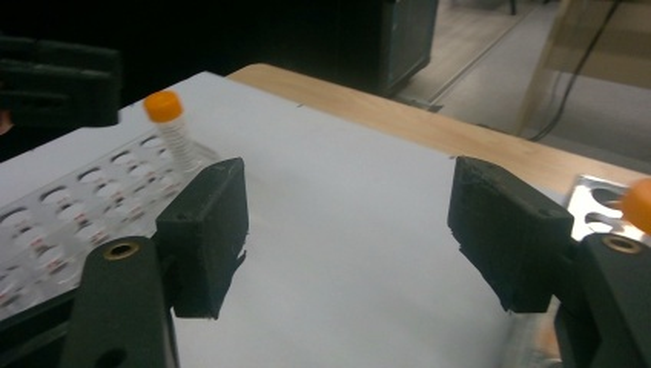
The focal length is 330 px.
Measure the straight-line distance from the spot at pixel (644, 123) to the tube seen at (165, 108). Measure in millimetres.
Somewhere around 2070 millimetres.
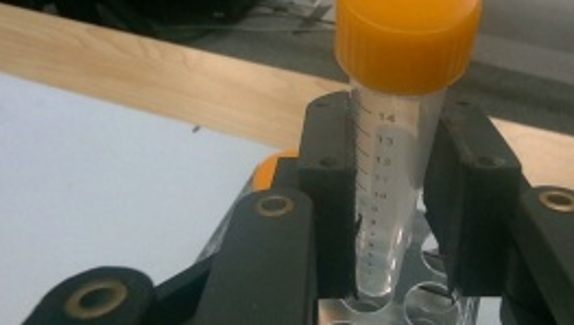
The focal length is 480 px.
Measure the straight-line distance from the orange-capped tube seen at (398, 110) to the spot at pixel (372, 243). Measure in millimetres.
Somewhere around 44 millimetres.
